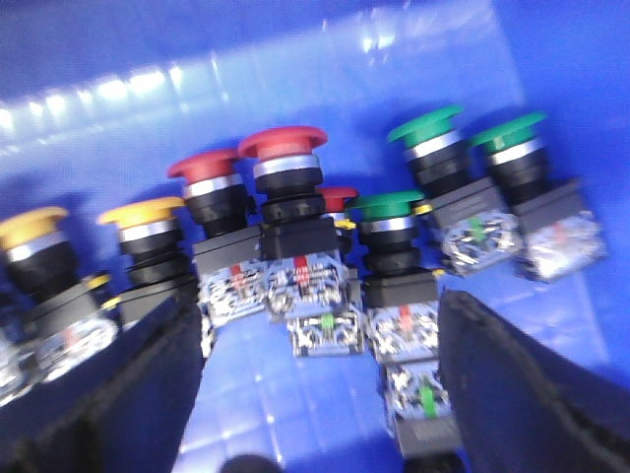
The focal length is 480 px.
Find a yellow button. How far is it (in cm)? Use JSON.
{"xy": [25, 227], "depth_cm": 20.7}
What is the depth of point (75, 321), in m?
0.207
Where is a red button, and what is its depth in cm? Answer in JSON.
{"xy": [281, 142], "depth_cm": 19.9}
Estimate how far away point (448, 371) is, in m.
0.110
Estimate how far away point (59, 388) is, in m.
0.074
